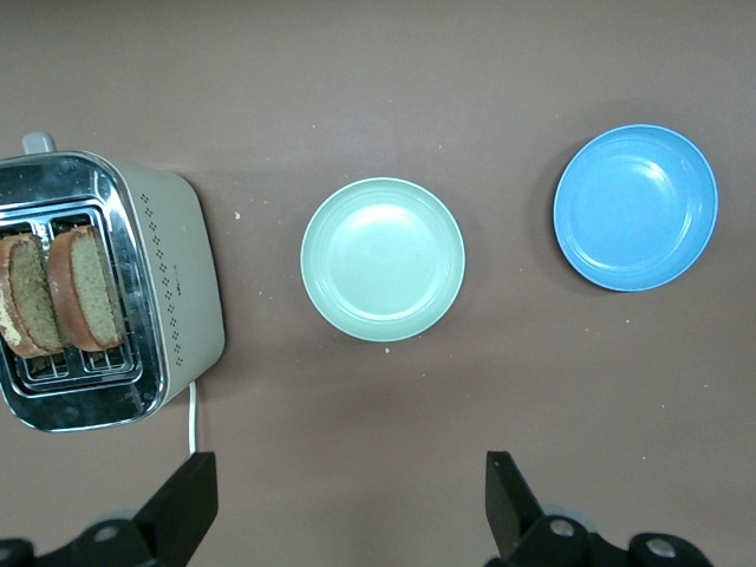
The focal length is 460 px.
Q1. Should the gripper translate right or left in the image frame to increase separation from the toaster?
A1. right

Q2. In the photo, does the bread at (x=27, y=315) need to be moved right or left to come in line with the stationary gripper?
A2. right

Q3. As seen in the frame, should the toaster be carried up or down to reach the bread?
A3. down

